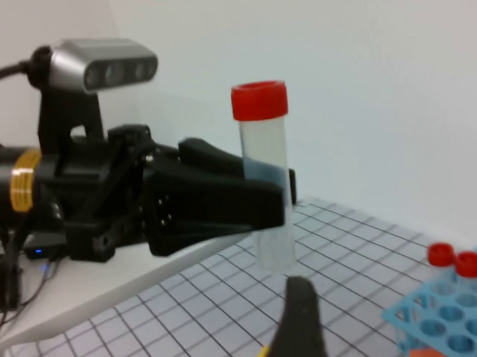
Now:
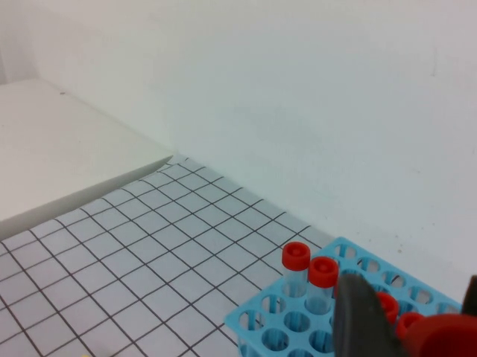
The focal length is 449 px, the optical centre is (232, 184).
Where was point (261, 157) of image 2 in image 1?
[390, 184]
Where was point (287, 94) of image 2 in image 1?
[409, 124]
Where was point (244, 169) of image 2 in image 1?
[375, 199]
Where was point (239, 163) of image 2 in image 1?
[369, 194]
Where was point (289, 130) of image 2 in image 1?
[415, 155]
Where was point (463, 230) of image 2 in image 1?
out of view
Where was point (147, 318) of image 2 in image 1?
hidden
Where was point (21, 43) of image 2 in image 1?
[165, 126]
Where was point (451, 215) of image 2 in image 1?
out of view
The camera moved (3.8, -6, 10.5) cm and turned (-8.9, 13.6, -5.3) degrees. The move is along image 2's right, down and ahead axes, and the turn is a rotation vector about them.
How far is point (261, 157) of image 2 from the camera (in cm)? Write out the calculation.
In image 1: (390, 184)
Lens distortion: small
With the camera's turn undone = (390, 184) rotated by (8.9, -13.6, 5.3) degrees = (281, 125)
Shift in y = 125 − 157 = -32 px
Pixels from centre = 125 − 184 = -59 px
Depth = (focal length × move down − pixels from centre × move ahead) ÷ shift = (449 × (-6) − (-59) × 10.5) ÷ (-32) = (-2694 − (-619.5)) ÷ (-32) = -2074.5 ÷ (-32) = 64.8 cm
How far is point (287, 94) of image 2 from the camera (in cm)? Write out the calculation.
In image 1: (409, 124)
Lens distortion: small
With the camera's turn undone = (409, 124) rotated by (8.9, -13.6, 5.3) degrees = (305, 68)
Shift in y = 68 − 94 = -26 px
Pixels from centre = 68 − 184 = -116 px
Depth = (focal length × move down − pixels from centre × move ahead) ÷ shift = (449 × (-6) − (-116) × 10.5) ÷ (-26) = (-2694 − (-1218)) ÷ (-26) = -1476 ÷ (-26) = 56.8 cm
